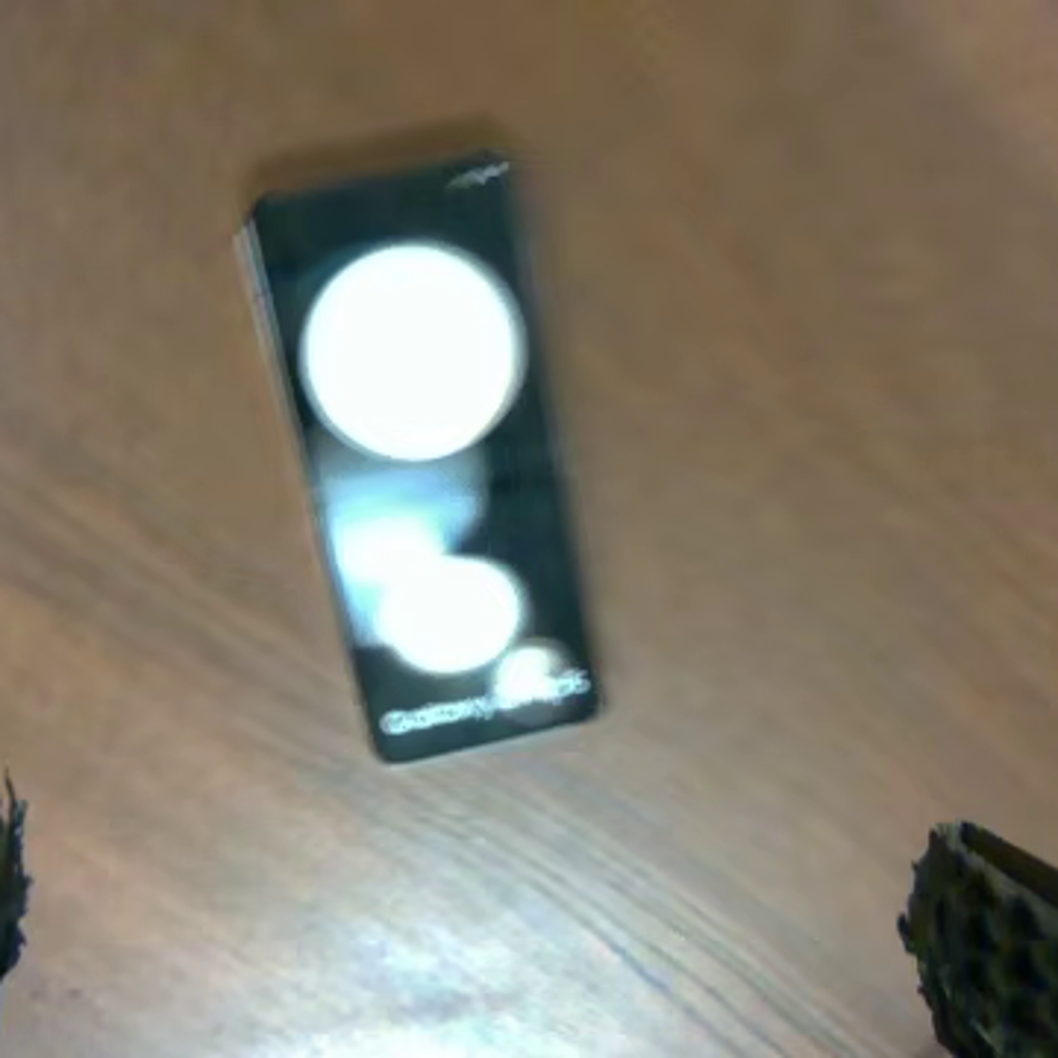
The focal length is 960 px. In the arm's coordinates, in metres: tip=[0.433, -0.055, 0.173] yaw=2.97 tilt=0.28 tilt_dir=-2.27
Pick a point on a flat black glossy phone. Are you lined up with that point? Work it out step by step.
Flat black glossy phone: at (421, 468)
Going straight down, the gripper lands at: (392, 514)
Error right in the picture ≈ 0.009 m
Error up in the picture ≈ 0.014 m
Picture right, in the arm's axes = (cos(yaw), sin(yaw)) = (cos(2.97), sin(2.97)) = (-0.985, 0.171)
Picture up, in the arm's axes = (-sin(yaw), cos(yaw)) = (-0.171, -0.985)
Move = error right · picture right + error up · picture up = 0.009 · (-0.985, 0.171) + 0.014 · (-0.171, -0.985) = (-0.011, -0.012) m
Goal = tip + move = (0.433, -0.055) + (-0.011, -0.012) = (0.422, -0.067) m
Distance to move = √((-0.011)² + (-0.012)²) = 0.016 m
Lined up (within 0.02 m)? 0.016 < 0.02, so yes
